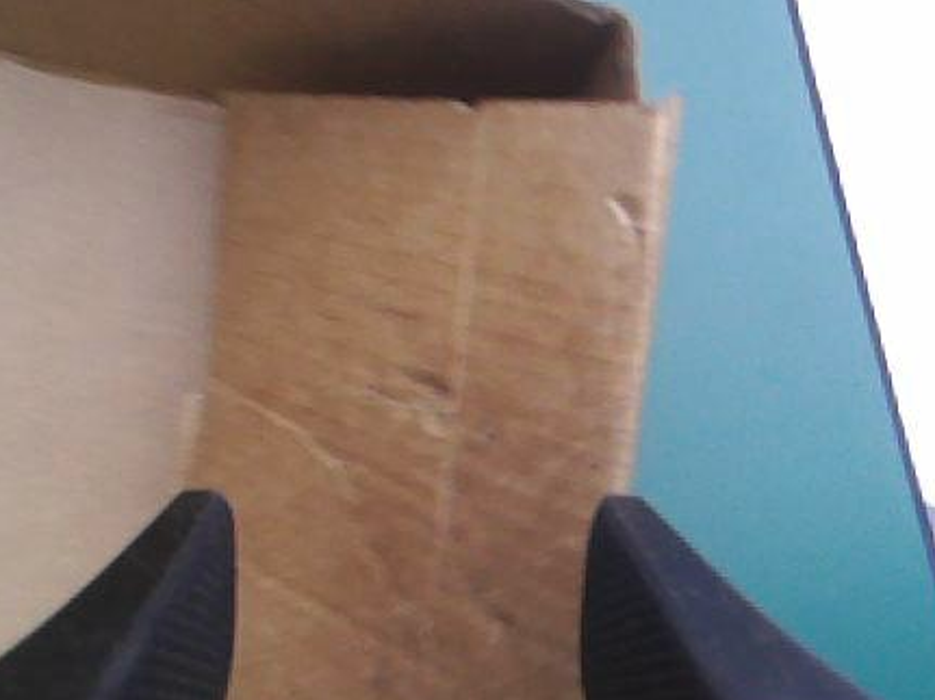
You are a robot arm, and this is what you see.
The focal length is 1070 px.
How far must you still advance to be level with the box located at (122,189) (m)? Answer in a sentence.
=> Projected onto the approach axis, the distance from the fingertips to the box located at (122,189) comes to 0.128m.
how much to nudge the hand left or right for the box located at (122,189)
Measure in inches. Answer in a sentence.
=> The sideways correction needed to align the end effector with the box located at (122,189) is 2.5in left.
